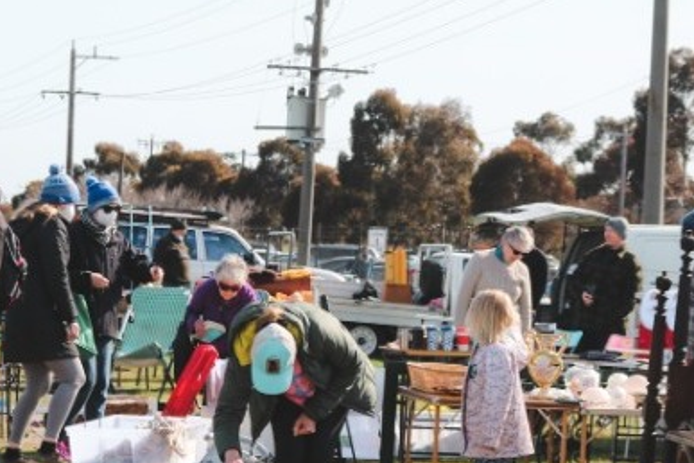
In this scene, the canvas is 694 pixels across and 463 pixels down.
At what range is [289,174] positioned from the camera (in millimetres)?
77098

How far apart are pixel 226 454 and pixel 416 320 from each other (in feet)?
60.9

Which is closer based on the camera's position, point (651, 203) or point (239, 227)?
point (651, 203)

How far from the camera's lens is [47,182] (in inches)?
497

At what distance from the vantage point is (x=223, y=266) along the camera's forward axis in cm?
1275

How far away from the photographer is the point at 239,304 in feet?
42.2

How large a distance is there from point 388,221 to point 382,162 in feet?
7.86

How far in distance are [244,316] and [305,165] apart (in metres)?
42.0

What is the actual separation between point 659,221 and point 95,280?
59.5 ft

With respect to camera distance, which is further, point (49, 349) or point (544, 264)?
point (544, 264)

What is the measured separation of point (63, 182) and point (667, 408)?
5820mm

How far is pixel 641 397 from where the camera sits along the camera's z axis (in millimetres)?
11233

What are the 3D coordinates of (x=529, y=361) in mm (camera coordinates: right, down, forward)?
(1105, 787, 11275)

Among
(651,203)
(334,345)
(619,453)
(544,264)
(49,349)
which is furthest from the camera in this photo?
(651,203)

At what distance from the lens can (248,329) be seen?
8.72m

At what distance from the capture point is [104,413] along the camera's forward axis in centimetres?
1316

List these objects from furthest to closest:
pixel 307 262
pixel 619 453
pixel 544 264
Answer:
1. pixel 307 262
2. pixel 544 264
3. pixel 619 453

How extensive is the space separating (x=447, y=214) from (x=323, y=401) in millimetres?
60296

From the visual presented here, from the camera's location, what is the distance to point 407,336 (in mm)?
14002

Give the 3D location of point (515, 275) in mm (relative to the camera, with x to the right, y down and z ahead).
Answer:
(1384, 362, 15341)

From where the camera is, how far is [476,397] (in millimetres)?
9480

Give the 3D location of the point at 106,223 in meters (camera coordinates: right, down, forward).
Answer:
(-1.78, -0.06, 13.72)

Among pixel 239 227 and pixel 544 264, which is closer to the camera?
pixel 544 264
